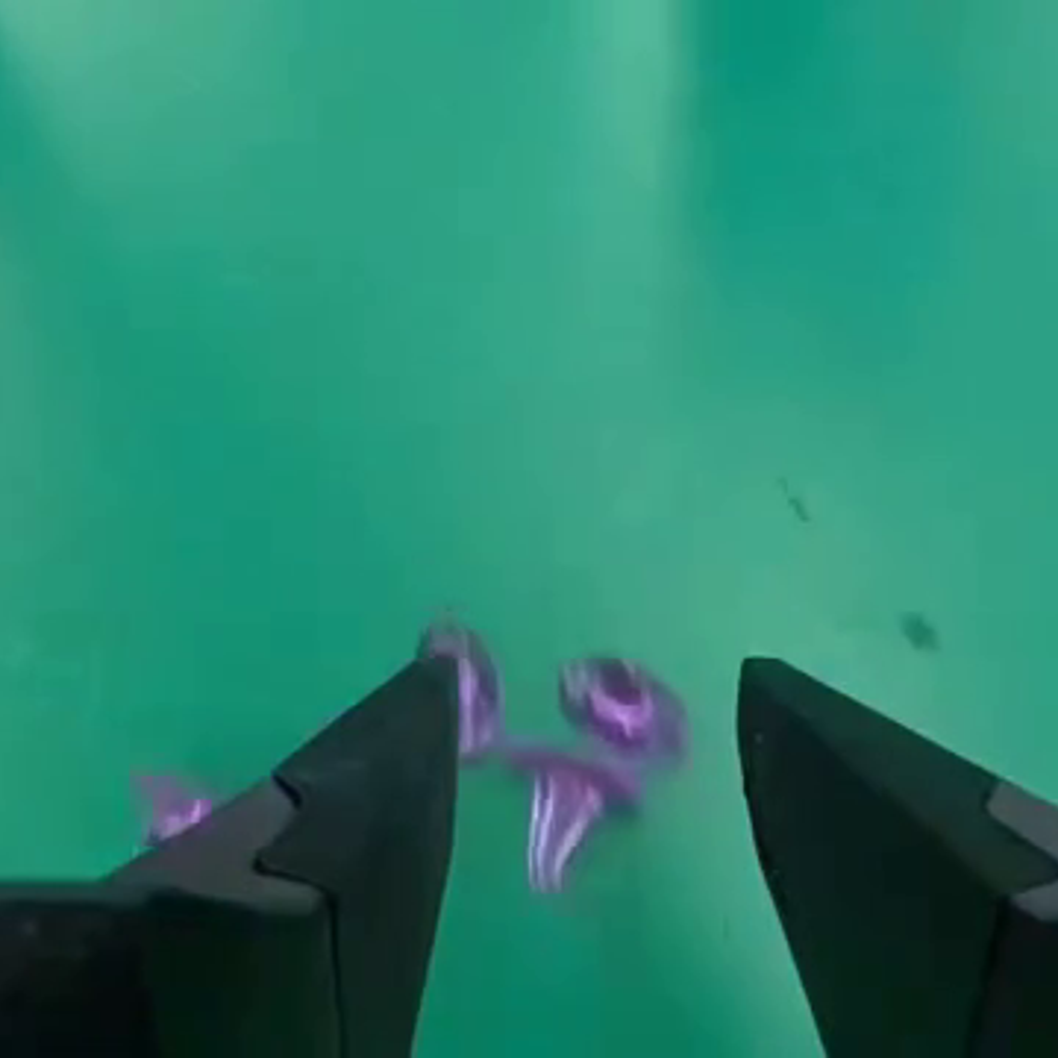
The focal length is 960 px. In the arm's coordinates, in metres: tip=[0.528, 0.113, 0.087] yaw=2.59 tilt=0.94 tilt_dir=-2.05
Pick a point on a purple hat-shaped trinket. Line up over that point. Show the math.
Purple hat-shaped trinket: at (618, 703)
Spot straight below the gripper: (610, 835)
Offset right in the picture ≈ 0.003 m
Offset up in the picture ≈ 0.022 m
Picture right, in the arm's axes = (cos(yaw), sin(yaw)) = (cos(2.59), sin(2.59)) = (-0.852, 0.524)
Picture up, in the arm's axes = (-sin(yaw), cos(yaw)) = (-0.524, -0.852)
Move = offset right × picture right + offset up × picture up = 0.003 × (-0.852, 0.524) + 0.022 × (-0.524, -0.852) = (-0.014, -0.017) m
Target = tip + move = (0.528, 0.113) + (-0.014, -0.017) = (0.514, 0.096) m
Distance to move = √((-0.014)² + (-0.017)²) = 0.022 m
Already lined up (within 0.02 m)? 0.022 ≥ 0.02, so no
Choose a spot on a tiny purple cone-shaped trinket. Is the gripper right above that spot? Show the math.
Tiny purple cone-shaped trinket: at (451, 636)
Spot straight below the gripper: (610, 835)
Offset right in the picture ≈ -0.026 m
Offset up in the picture ≈ 0.035 m
Picture right, in the arm's axes = (cos(yaw), sin(yaw)) = (cos(2.59), sin(2.59)) = (-0.852, 0.524)
Picture up, in the arm's axes = (-sin(yaw), cos(yaw)) = (-0.524, -0.852)
Move = offset right × picture right + offset up × picture up = -0.026 × (-0.852, 0.524) + 0.035 × (-0.524, -0.852) = (0.004, -0.043) m
Target = tip + move = (0.528, 0.113) + (0.004, -0.043) = (0.532, 0.070) m
Distance to move = √(0.004² + (-0.043)²) = 0.043 m
Lined up (within 0.02 m)? 0.043 ≥ 0.02, so no
